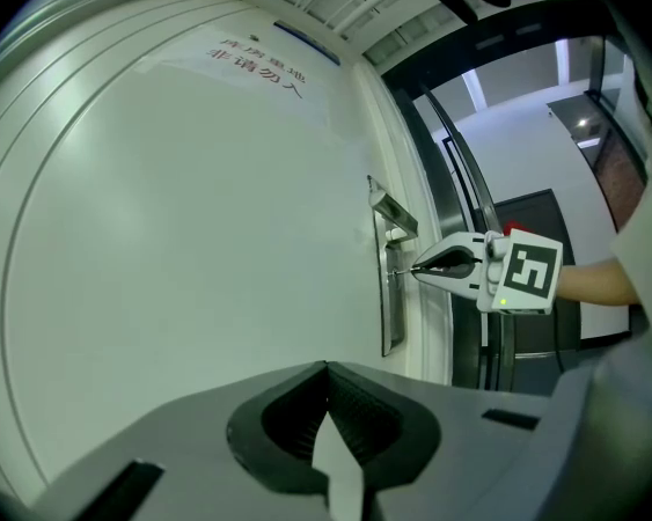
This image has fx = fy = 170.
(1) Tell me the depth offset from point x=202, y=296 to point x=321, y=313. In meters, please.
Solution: ~0.072 meters
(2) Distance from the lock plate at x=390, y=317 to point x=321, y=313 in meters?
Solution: ~0.138 meters
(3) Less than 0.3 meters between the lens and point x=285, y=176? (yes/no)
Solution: yes
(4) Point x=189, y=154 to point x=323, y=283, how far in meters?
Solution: ~0.202 meters
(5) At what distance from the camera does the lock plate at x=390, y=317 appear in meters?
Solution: ~0.268 meters
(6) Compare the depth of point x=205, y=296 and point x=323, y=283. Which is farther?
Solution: point x=323, y=283
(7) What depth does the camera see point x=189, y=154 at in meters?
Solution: ~0.135 meters
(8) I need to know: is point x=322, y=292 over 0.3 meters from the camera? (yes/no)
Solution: no
